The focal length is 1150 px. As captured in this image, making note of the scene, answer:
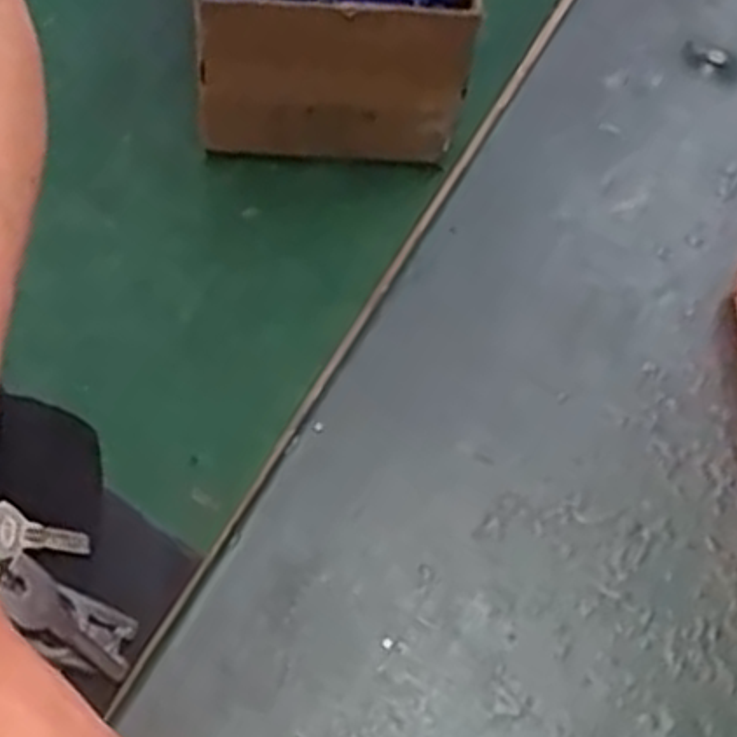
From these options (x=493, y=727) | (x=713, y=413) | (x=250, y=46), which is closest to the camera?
(x=493, y=727)

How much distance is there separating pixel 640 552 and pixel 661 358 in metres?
0.06

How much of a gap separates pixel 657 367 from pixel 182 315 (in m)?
0.88

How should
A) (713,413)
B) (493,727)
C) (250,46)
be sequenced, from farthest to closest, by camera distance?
(250,46), (713,413), (493,727)

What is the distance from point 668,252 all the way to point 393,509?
130 millimetres

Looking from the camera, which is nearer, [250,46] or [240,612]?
[240,612]

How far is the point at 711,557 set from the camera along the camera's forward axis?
0.34 meters

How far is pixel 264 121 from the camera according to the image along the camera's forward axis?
3.889 ft

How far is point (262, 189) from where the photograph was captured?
1.26 meters

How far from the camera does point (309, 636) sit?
1.042 feet

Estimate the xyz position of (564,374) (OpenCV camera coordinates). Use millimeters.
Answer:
(59, 1, 362)

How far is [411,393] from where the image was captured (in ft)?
1.16

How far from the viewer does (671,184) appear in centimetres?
40.0

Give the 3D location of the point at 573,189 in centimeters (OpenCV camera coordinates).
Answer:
(6.9, -6.1, 39.3)

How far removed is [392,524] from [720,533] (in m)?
0.09

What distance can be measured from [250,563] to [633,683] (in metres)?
0.11

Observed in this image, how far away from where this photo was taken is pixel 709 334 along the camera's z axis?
0.38 metres

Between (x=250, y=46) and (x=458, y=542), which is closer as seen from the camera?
(x=458, y=542)

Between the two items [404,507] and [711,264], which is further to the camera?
[711,264]

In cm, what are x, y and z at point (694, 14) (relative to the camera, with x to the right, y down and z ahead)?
(12.1, -13.2, 43.3)

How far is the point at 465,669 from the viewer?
1.055 ft

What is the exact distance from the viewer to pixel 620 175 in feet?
1.31

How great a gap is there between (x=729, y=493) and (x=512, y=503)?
0.211ft
